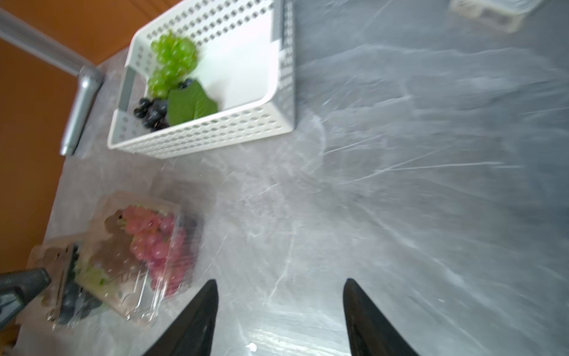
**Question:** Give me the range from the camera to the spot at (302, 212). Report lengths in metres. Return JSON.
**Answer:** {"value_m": 0.247}

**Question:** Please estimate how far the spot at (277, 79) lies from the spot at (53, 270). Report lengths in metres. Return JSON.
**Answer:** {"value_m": 0.442}

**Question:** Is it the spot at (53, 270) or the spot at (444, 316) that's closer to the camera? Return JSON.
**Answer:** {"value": "spot at (444, 316)"}

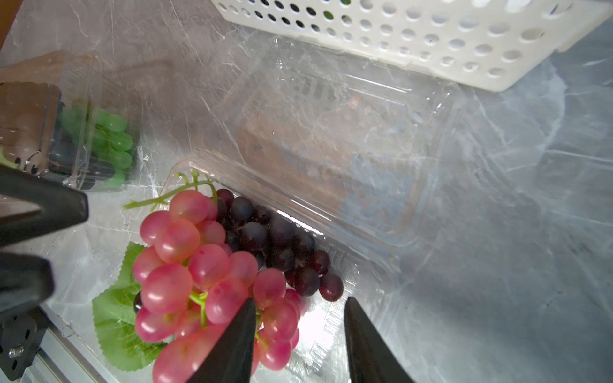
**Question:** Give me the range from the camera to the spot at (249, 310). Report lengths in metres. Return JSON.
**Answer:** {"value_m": 0.085}

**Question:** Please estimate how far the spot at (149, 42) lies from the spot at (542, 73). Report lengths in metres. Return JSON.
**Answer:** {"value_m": 0.395}

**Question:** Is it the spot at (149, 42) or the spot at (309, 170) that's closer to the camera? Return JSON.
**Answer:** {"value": "spot at (309, 170)"}

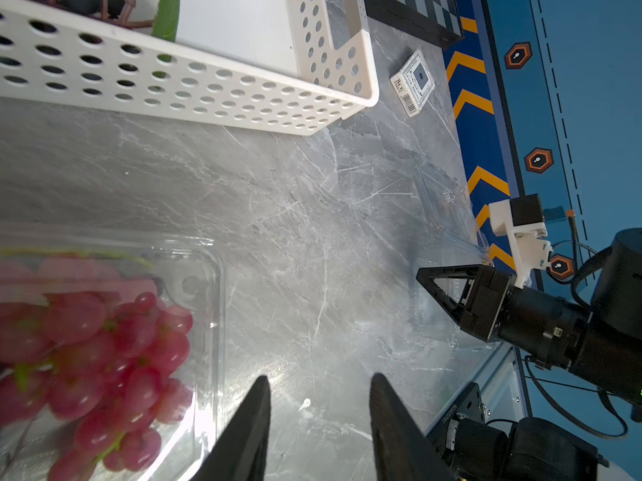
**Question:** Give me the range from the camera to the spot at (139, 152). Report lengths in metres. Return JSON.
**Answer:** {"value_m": 0.184}

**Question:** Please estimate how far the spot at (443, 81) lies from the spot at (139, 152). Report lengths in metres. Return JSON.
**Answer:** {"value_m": 0.545}

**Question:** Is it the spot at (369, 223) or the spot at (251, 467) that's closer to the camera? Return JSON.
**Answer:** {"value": "spot at (251, 467)"}

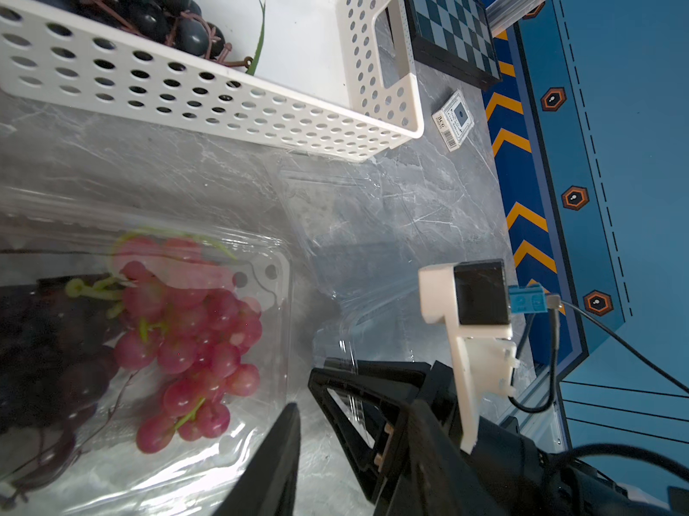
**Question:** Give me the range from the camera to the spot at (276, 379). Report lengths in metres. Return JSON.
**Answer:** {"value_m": 0.236}

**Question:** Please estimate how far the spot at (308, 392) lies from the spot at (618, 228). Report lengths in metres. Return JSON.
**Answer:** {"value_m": 0.602}

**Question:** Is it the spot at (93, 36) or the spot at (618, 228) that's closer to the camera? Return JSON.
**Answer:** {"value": "spot at (93, 36)"}

